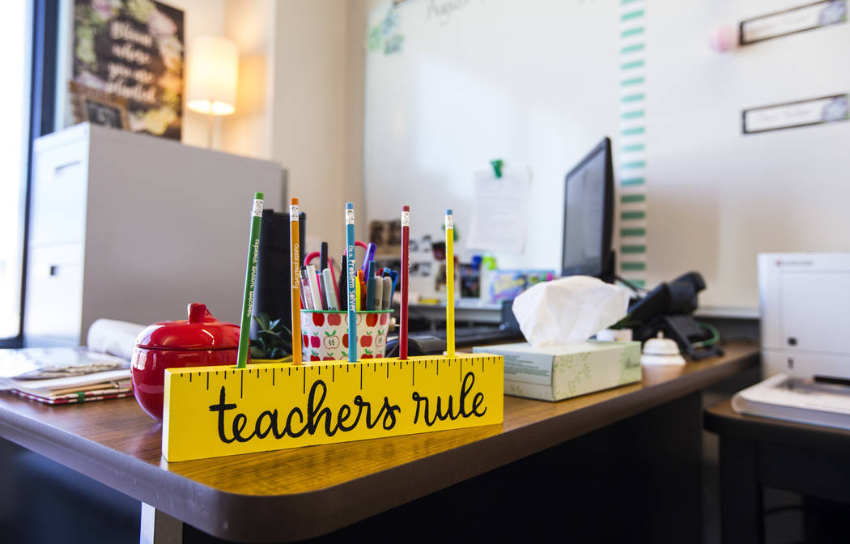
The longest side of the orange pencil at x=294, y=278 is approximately 16.5 cm.
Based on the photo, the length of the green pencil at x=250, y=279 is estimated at 16.5 cm.
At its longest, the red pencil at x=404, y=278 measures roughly 16.4 cm.
